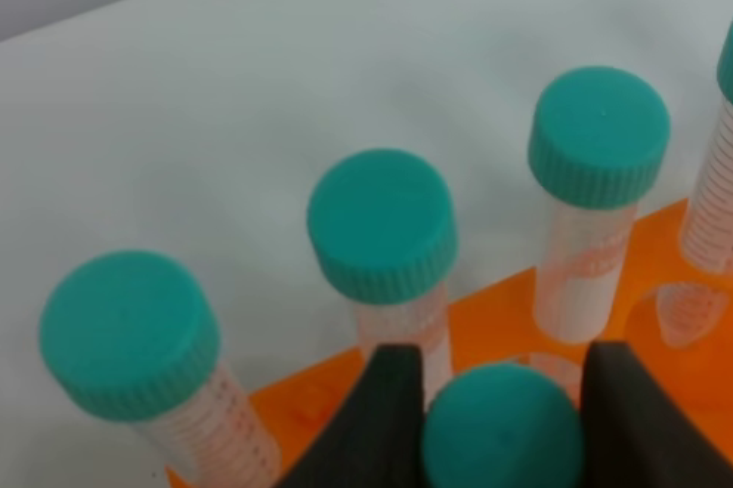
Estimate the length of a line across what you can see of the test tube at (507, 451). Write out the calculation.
Actual size ≈ 1.9 cm
Edge pixels: (423, 451), (583, 451)
Apparent size = 583 - 423 = 160 px
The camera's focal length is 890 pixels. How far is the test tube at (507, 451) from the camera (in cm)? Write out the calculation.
Distance = focal length · actual size / apparent size = 890 · 1.9 / 160 = 10.6 cm
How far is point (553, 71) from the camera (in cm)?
31.1
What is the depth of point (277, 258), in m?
0.27
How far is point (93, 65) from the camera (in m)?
0.31
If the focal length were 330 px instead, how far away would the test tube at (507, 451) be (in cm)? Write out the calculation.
Distance = focal length · actual size / apparent size = 330 · 1.9 / 160 = 3.9 cm
